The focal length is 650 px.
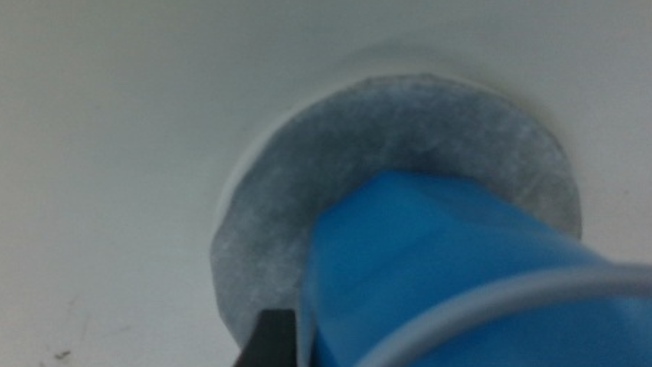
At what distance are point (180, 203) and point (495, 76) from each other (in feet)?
0.239

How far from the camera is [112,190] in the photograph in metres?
0.141

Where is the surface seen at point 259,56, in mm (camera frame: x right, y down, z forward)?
(-14, -26, 133)

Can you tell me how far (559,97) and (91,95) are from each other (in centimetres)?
9.8

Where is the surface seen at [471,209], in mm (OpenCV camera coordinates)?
(33, 6, 149)

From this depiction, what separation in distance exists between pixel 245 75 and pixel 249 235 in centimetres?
3.6

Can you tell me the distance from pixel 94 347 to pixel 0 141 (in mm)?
54

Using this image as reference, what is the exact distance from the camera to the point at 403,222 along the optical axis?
14.7 cm

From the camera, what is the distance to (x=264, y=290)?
0.500ft

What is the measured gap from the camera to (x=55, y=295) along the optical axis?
0.489 feet

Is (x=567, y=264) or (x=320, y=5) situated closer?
(x=320, y=5)

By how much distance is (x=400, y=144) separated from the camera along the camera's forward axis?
142 mm

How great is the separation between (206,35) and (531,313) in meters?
0.100

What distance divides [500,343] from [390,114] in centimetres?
6.4

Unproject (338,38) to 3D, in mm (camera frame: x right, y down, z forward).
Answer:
(3, -29, 133)

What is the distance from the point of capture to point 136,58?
0.431 ft

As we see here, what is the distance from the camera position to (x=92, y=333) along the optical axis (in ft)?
0.503

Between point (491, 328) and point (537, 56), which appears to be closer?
point (537, 56)

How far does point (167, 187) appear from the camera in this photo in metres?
0.142

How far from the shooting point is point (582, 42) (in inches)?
5.46

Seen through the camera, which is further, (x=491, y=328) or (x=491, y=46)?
(x=491, y=328)
